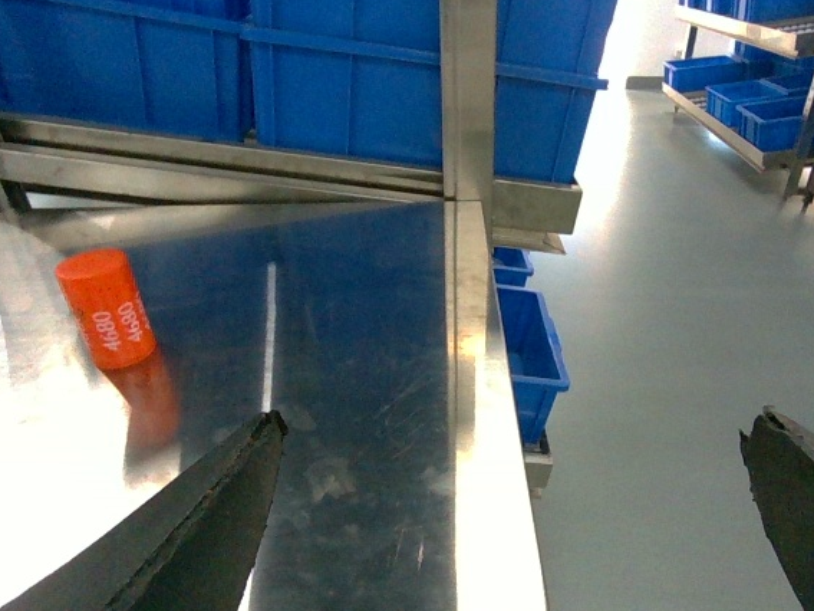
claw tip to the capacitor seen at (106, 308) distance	42.7 centimetres.
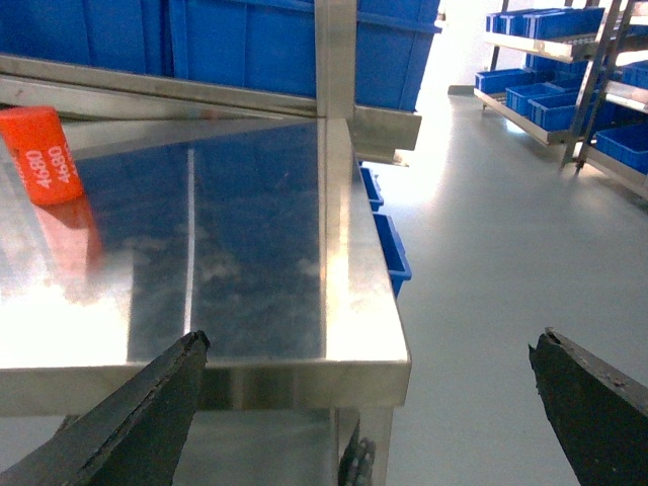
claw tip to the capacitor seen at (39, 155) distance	40.4 centimetres.
